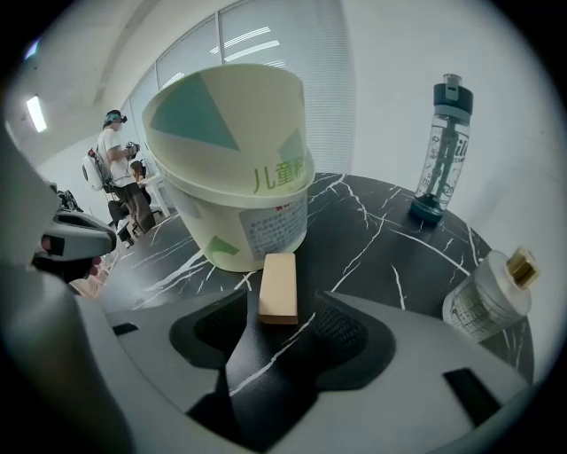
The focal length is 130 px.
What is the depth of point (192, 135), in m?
0.066
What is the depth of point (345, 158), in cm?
103.2
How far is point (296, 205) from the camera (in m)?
0.136
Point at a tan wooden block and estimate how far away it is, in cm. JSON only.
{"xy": [278, 286], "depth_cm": 10.6}
